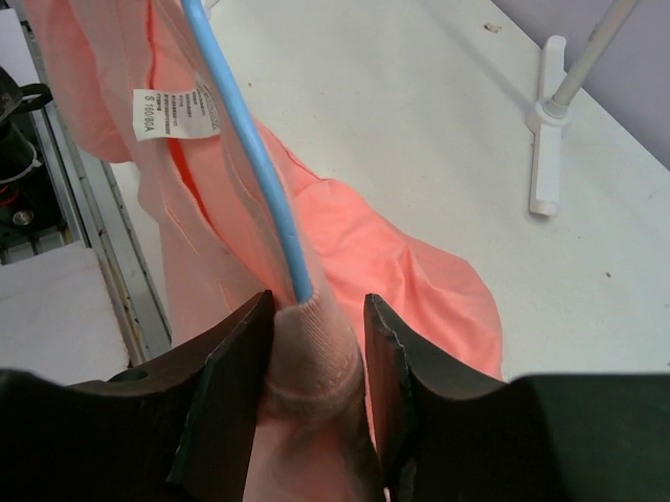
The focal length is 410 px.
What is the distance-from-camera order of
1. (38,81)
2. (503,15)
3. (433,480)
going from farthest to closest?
(503,15), (38,81), (433,480)

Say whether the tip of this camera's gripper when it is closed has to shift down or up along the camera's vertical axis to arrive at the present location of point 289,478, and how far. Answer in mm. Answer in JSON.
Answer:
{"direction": "down", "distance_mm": 54}

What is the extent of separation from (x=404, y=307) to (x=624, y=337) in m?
0.26

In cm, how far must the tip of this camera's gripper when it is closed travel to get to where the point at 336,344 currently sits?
3.1

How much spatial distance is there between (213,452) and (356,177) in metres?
0.47

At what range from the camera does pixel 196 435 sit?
0.206 ft

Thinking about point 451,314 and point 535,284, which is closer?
point 451,314

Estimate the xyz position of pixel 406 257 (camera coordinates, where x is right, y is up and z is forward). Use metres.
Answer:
(0.075, -0.001, 0.435)

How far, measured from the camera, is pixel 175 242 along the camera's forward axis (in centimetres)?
18.2

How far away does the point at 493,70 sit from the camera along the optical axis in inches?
25.52

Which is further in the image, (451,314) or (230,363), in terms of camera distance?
(451,314)

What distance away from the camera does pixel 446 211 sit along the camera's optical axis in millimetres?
510

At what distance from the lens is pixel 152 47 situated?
0.16m

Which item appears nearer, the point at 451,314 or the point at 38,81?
the point at 451,314

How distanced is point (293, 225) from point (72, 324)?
0.38 meters

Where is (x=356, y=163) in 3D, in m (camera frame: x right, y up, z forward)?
(0.027, 0.121, 0.530)

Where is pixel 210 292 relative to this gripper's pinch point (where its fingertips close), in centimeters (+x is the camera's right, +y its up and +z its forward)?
(-4.6, 0.2, 2.4)

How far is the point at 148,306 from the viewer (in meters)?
0.42

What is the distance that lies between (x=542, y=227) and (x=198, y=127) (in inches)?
18.80

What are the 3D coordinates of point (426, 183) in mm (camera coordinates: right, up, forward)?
(117, 95, 527)

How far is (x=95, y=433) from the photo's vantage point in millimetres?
42

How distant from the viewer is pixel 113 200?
1.549 ft

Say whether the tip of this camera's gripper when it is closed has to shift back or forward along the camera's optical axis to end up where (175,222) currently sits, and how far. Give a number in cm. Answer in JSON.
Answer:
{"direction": "forward", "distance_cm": 2.2}

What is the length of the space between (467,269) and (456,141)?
0.20m

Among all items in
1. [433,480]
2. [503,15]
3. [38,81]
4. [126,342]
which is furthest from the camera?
[503,15]

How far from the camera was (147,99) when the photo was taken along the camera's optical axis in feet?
0.52

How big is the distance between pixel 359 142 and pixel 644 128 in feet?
1.43
